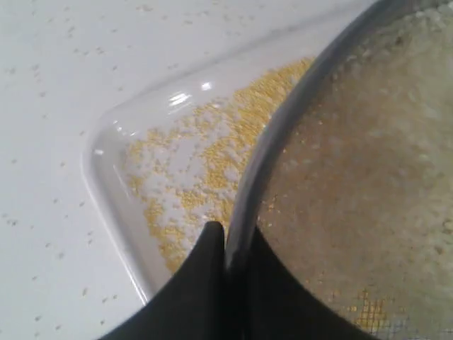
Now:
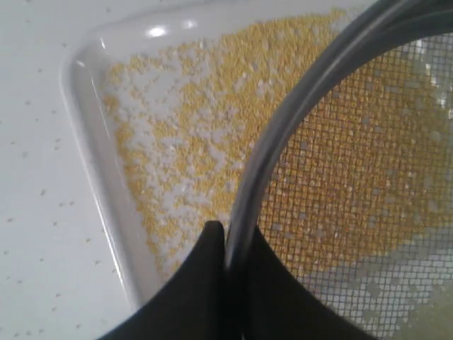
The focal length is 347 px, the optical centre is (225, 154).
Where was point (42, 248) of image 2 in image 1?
out of view
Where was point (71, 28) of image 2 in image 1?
[86, 117]
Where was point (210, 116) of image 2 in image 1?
[237, 175]
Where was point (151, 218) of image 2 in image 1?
hidden
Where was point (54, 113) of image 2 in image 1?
[81, 204]
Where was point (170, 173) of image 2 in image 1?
hidden
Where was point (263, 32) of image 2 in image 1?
[277, 80]
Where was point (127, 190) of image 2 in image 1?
[166, 271]
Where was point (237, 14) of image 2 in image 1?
[246, 67]
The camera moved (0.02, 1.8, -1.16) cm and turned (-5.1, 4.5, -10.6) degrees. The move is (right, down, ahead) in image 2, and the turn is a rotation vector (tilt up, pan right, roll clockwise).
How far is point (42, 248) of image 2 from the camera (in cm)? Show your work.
Match in image 1: out of view, so can't triangulate
Depth by eye ≈ 20.4 cm
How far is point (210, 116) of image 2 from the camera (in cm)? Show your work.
Match in image 1: (237, 175)
Lens distortion: small
Without the rotation = (237, 175) rotated by (5.1, -4.5, 10.6) degrees = (209, 144)
Disparity in y = 144 − 116 = 28 px
Pixels from centre = 144 − 154 = -10 px
Depth = (focal length × move down − pixels from centre × move ahead) / disparity = (347 × 1.8 − (-10) × (-1.16)) / 28 = (624.6 − 11.6) / 28 = 613 / 28 = 21.9 cm
